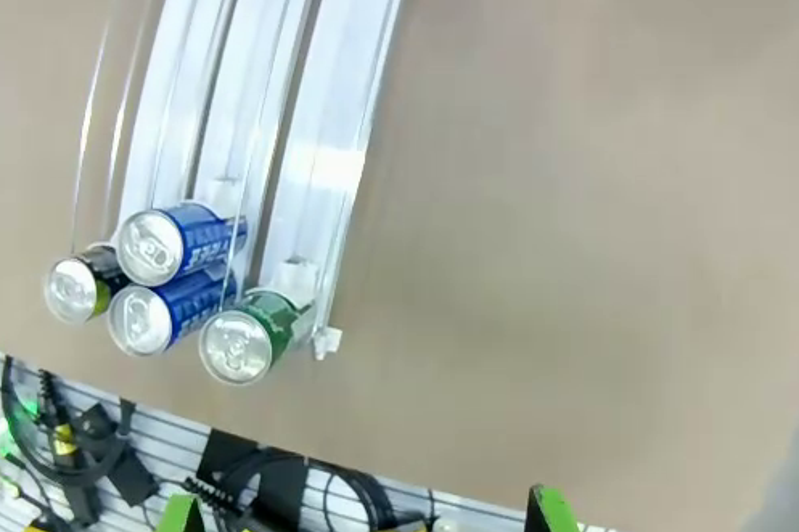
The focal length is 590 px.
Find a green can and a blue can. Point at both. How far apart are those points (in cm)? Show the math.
Green can: pixel (246, 336), depth ~ 37.7 cm
Blue can: pixel (147, 320), depth ~ 38.4 cm
Difference in the image plane ~ 7.5 cm
Depth difference = 38.4 - 37.7 = 0.7 cm
Straight-line distance = sqrt(difference in the image plane**2 + depth difference**2) = sqrt(7.5**2 + 0.7**2) = 7.5 cm
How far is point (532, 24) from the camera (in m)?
0.432
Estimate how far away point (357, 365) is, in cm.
52.3
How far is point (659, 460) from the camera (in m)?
0.510
